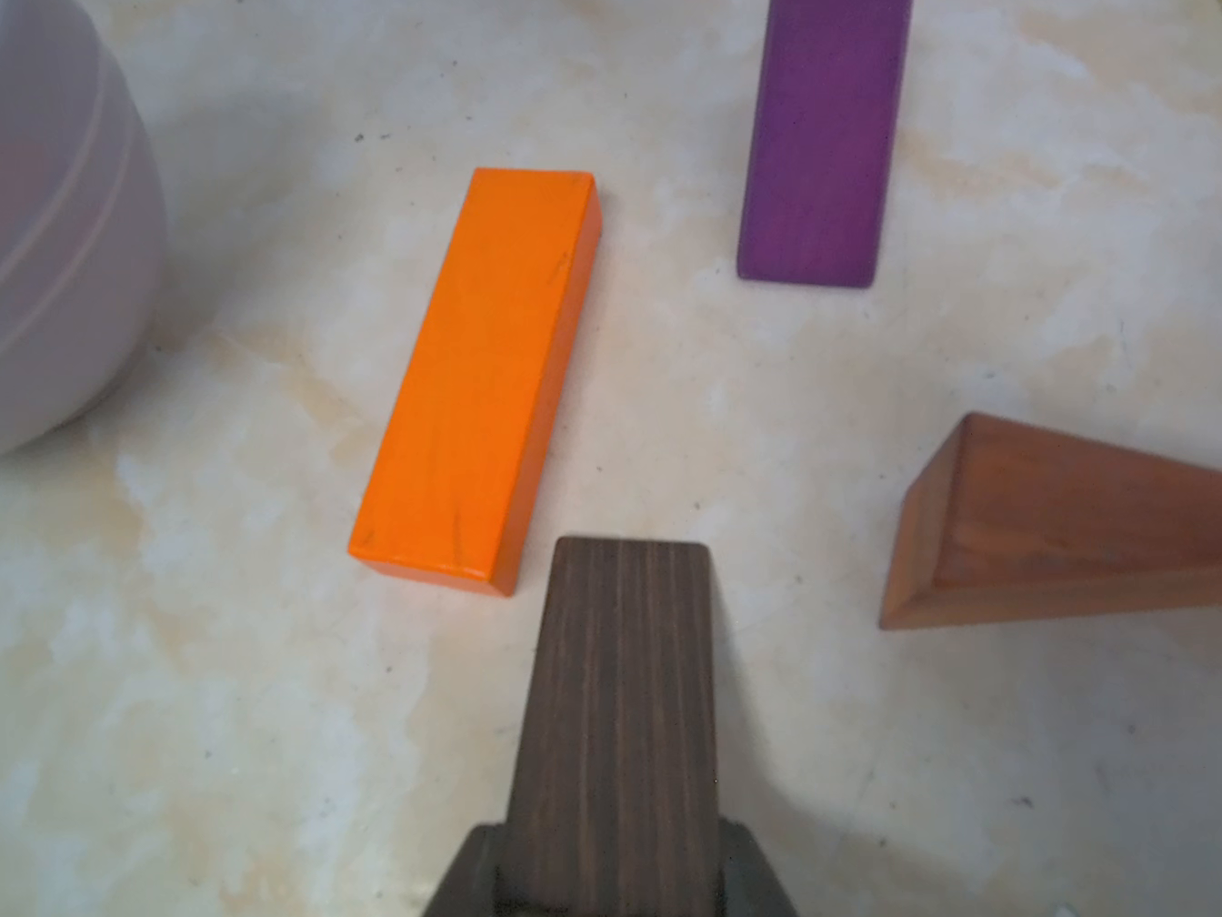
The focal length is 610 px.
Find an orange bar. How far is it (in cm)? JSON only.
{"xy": [446, 507], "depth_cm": 11.2}
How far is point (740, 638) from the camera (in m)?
0.111
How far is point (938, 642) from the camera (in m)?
0.106
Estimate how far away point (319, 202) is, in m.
0.166
